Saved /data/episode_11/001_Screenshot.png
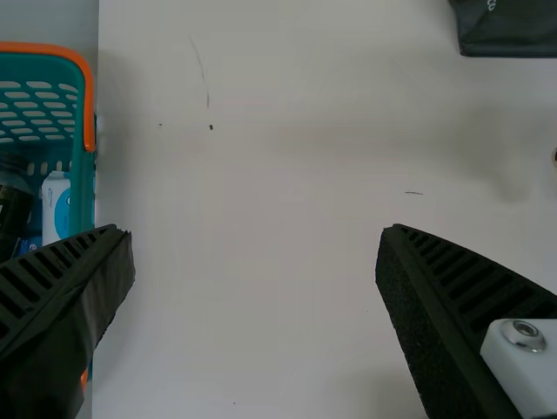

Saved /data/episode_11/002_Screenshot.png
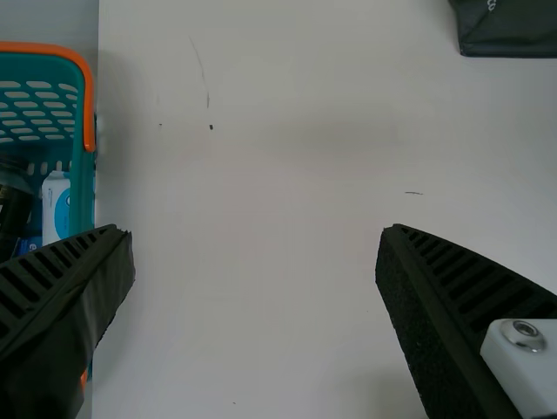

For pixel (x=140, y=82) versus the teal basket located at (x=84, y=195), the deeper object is pixel (x=140, y=82).
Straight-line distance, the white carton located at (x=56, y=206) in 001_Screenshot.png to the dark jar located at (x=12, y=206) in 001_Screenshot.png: 5.0 cm.
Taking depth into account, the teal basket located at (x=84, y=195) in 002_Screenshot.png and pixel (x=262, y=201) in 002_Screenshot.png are 18.0 cm apart.
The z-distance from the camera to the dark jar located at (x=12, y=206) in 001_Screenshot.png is 42.9 cm.
